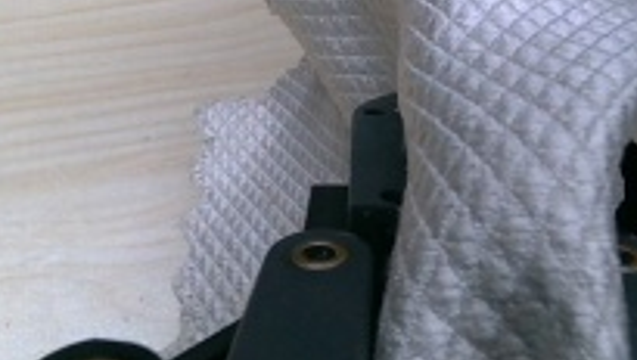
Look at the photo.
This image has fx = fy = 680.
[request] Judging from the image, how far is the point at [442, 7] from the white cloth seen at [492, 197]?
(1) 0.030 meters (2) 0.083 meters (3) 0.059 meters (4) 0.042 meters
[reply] 1
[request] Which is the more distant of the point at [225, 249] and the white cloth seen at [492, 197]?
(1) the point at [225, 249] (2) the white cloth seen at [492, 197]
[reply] 1
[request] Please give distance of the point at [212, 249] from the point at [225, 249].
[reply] 0.004 meters
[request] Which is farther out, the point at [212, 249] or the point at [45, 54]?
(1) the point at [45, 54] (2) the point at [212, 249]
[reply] 1
